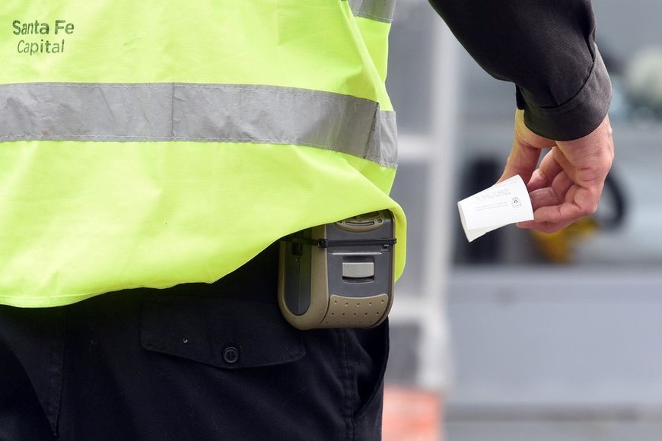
gripper aperture needed for the handheld ticket printer at [338, 273]?
Just about 0.11 m.
Determine the length of the pocket flap at [219, 331].
0.14 m end to end.
